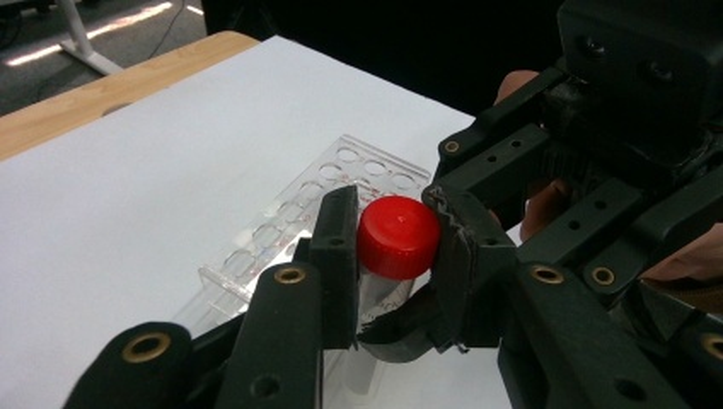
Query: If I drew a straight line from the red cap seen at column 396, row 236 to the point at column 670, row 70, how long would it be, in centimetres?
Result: About 8.9cm, straight-line.
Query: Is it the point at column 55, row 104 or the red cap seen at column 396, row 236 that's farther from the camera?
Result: That would be the point at column 55, row 104.
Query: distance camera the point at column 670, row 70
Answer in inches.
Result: I'd say 3.9in.
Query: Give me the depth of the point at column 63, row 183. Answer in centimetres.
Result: 31.6cm, roughly.
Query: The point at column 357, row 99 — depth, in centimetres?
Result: Looks like 46.6cm.
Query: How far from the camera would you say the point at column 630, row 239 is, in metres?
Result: Roughly 0.102m.
